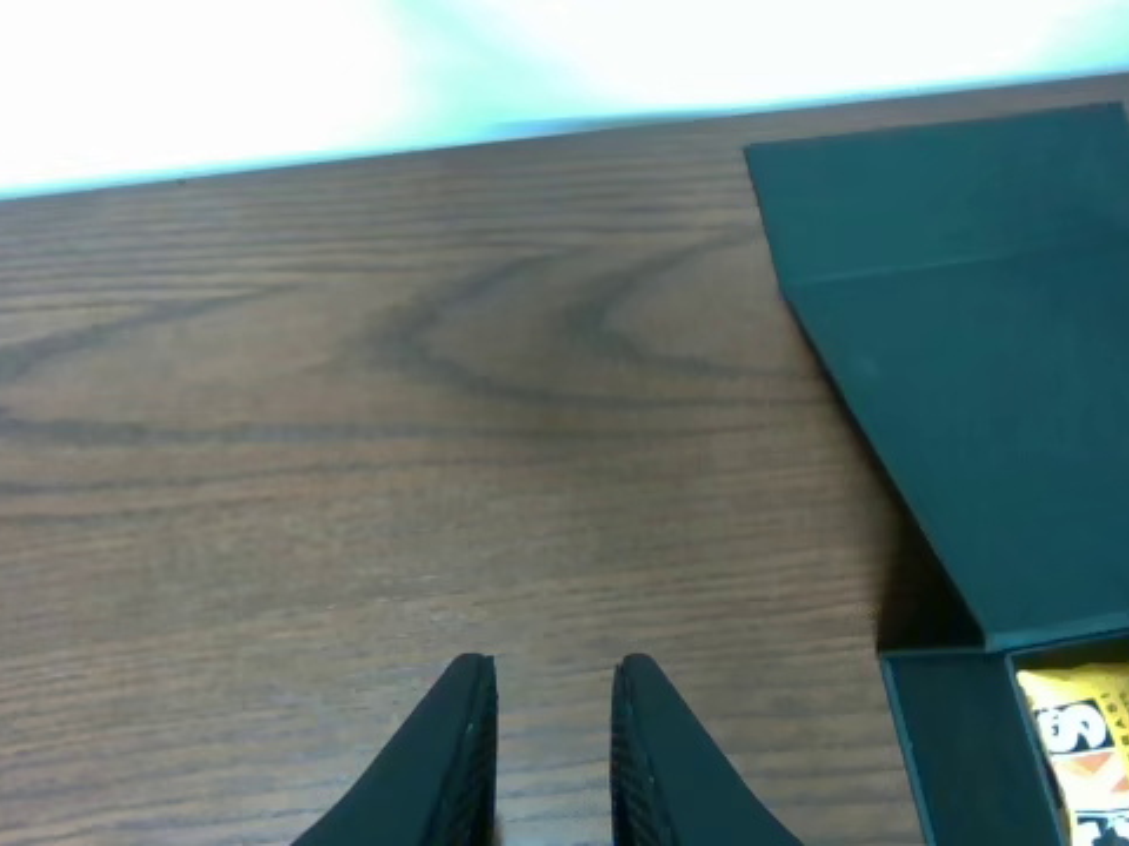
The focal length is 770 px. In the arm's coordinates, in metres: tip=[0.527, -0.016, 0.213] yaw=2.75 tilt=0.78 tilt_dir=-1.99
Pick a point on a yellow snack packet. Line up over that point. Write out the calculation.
Yellow snack packet: pixel (1116, 713)
Where the gripper would land: (525, 684)
Error right in the picture ≈ 0.190 m
Error up in the picture ≈ -0.008 m
Picture right, in the arm's axes = (cos(yaw), sin(yaw)) = (cos(2.75), sin(2.75)) = (-0.924, 0.382)
Picture up, in the arm's axes = (-sin(yaw), cos(yaw)) = (-0.382, -0.924)
Move = error right * picture right + error up * picture up = 0.190 * (-0.924, 0.382) + (-0.008) * (-0.382, -0.924) = (-0.173, 0.080) m
New position = tip + move = (0.527, -0.016) + (-0.173, 0.080) = (0.354, 0.064) m
Distance to move = sqrt((-0.173)^2 + 0.080^2) = 0.191 m
Lined up before the move (within 0.02 m)? 0.191 >= 0.02, so no
